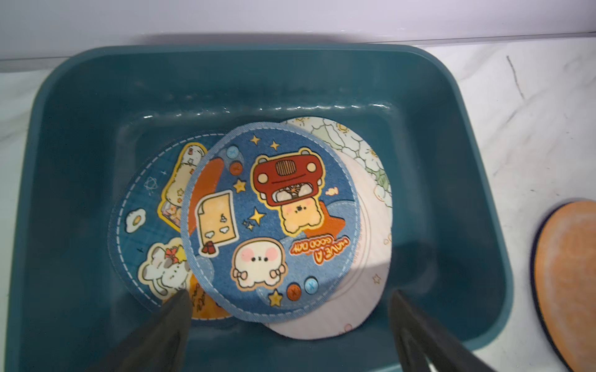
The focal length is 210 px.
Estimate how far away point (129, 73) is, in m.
0.170
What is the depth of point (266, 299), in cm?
18.8
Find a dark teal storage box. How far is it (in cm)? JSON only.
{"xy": [125, 98], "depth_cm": 19.3}
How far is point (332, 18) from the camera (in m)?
0.256
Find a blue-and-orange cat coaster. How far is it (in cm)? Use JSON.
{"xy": [270, 235], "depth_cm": 19.9}
